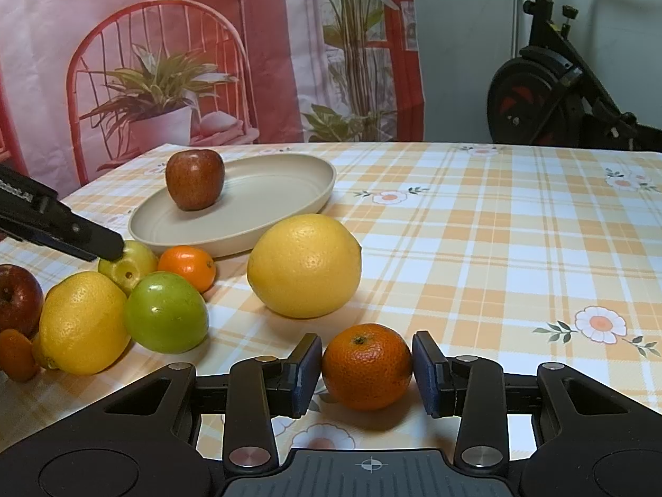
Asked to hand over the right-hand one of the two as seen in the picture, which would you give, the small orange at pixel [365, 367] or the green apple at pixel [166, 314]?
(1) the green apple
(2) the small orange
(2) the small orange

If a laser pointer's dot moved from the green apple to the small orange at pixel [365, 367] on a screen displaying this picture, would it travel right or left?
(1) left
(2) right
(2) right

